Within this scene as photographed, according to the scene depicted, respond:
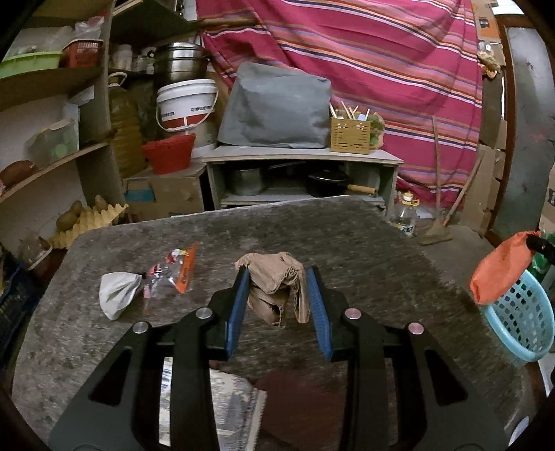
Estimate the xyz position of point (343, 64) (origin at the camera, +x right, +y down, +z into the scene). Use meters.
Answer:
(0.336, -0.795, 0.833)

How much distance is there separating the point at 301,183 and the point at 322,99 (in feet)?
1.274

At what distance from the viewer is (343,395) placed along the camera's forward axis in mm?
140

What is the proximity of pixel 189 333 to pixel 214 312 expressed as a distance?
14mm

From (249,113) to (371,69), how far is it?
0.713 m

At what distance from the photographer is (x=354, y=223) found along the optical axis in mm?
392

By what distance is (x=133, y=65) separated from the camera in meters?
0.678

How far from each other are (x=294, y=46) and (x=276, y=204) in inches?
35.99

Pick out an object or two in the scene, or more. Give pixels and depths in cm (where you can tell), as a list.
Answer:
- striped cloth (364, 69): 84.3 cm
- steel pot (180, 60): 68.1 cm
- small cabinet (301, 158)

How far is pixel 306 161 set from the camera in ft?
2.890

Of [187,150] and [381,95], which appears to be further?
[381,95]

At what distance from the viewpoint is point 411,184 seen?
1.153 meters

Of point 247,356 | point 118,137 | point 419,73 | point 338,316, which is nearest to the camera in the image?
point 338,316

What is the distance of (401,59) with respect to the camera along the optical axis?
78.9 cm

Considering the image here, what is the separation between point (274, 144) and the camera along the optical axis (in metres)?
0.822

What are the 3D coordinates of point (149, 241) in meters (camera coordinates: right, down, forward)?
(-0.241, 0.038, 0.351)

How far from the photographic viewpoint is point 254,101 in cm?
73.7

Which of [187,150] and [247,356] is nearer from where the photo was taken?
[247,356]
